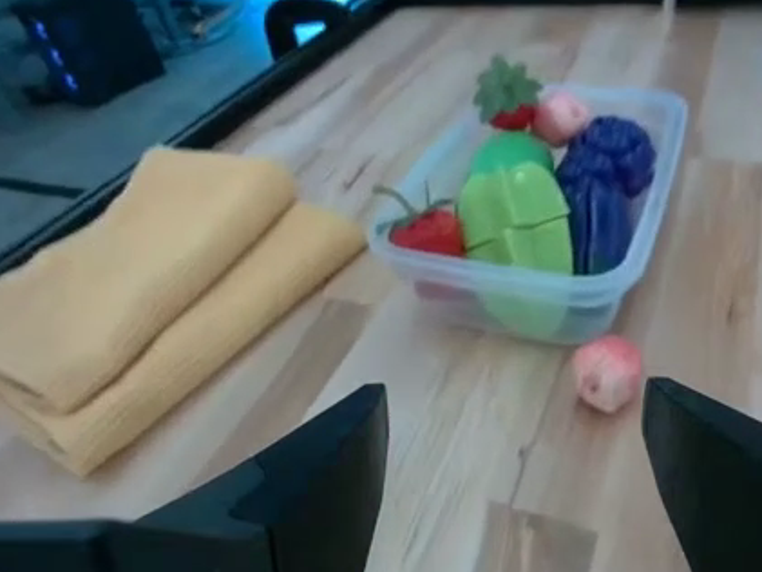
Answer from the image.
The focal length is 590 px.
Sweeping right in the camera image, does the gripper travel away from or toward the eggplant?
toward

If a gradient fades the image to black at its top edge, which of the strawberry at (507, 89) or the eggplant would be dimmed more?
the strawberry

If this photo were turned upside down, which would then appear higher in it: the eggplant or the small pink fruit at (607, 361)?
the small pink fruit

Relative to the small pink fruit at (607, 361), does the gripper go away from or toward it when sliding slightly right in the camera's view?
toward

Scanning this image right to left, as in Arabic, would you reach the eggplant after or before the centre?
before

